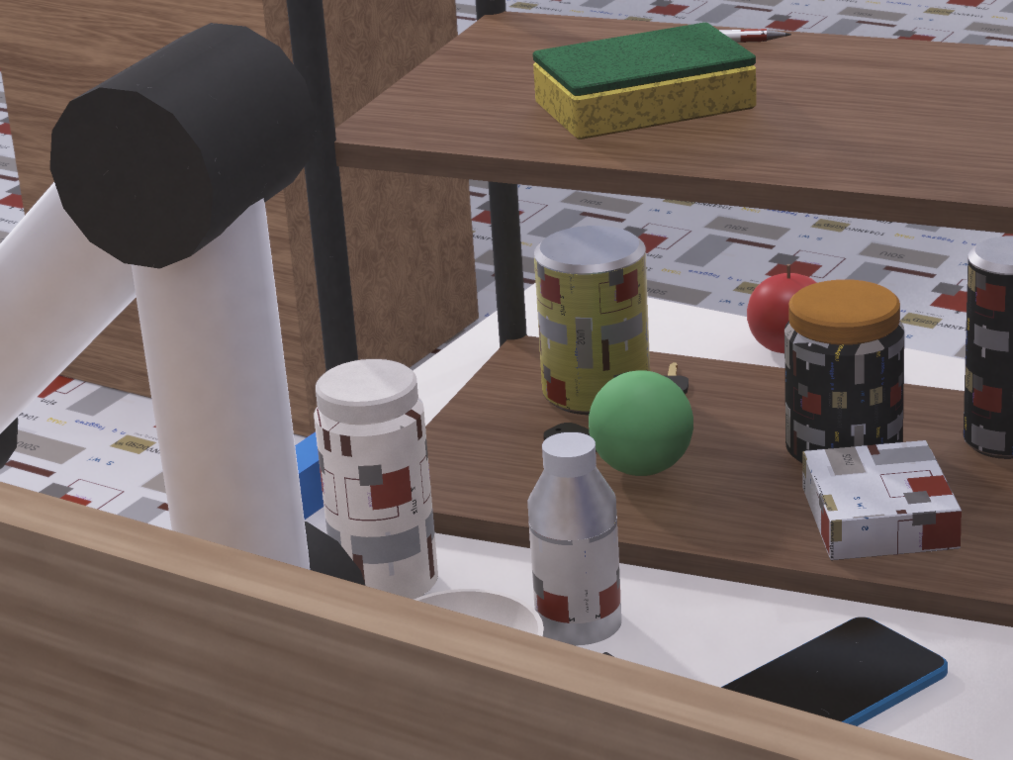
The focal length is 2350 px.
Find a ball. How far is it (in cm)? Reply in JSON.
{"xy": [641, 423], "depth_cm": 146.1}
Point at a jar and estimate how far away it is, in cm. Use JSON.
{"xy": [377, 473], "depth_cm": 135.7}
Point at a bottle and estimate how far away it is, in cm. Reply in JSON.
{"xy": [574, 544], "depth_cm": 132.6}
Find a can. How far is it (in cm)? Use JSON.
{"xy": [590, 312], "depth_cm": 154.2}
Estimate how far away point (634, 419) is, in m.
1.461
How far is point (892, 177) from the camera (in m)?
1.282
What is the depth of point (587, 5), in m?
5.203
